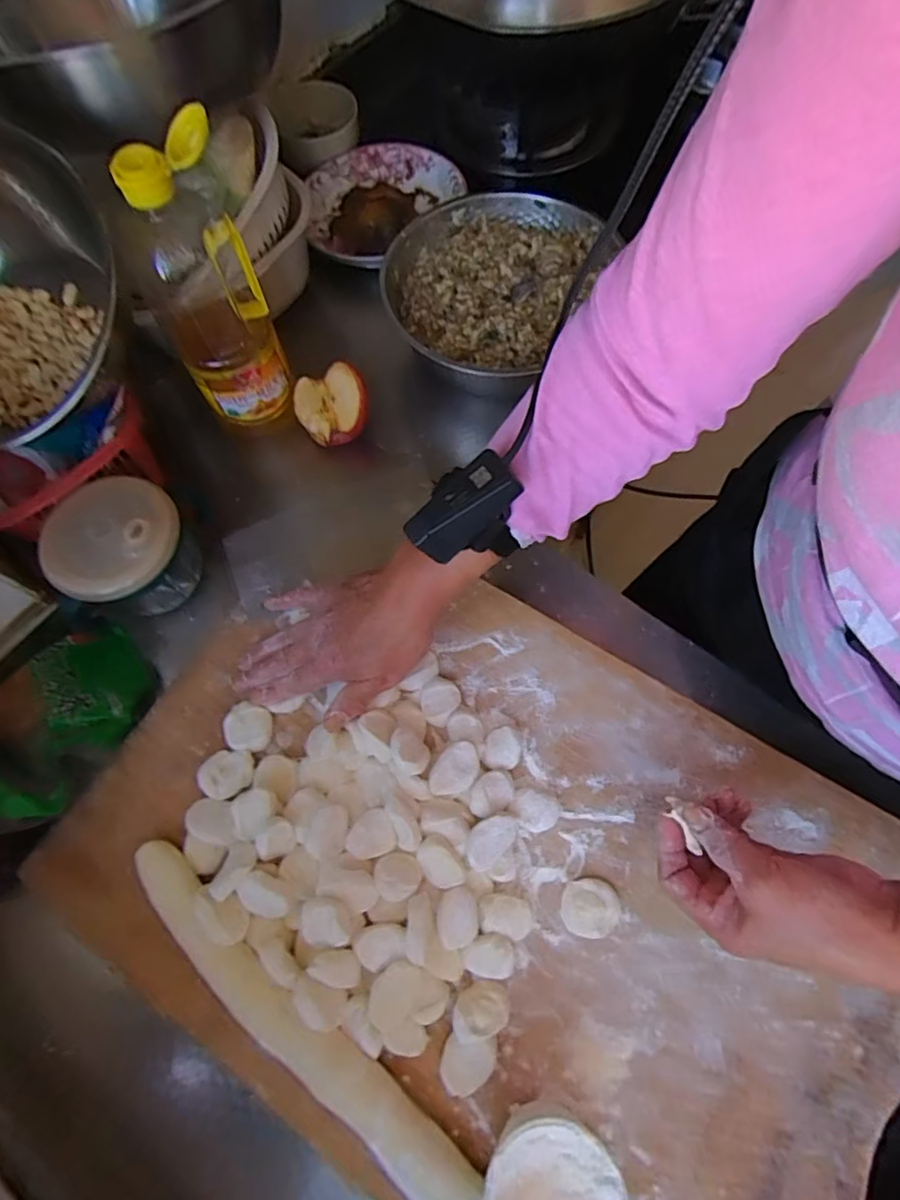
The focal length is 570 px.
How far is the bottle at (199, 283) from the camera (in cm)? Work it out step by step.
Opposite edges: (173, 116), (272, 422)
Real size ≈ 26.6 cm
Size in pixels = √((272 - 173)² + (422 - 116)²) = 322 px
Distance = focal length × real size / size in pixels = 570 × 26.6 / 322 = 47.1 cm
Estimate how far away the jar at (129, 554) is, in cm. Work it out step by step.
Opposite edges: (37, 555), (201, 556)
Real size ≈ 13.7 cm
Size in pixels = √((201 - 37)² + (556 - 555)²) = 164 px
Distance = focal length × real size / size in pixels = 570 × 13.7 / 164 = 47.6 cm
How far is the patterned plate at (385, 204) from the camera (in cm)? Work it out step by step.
Opposite edges: (308, 190), (467, 190)
Real size ≈ 18.8 cm
Size in pixels = 467 - 308 = 159 px
Distance = focal length × real size / size in pixels = 570 × 18.8 / 159 = 67.4 cm
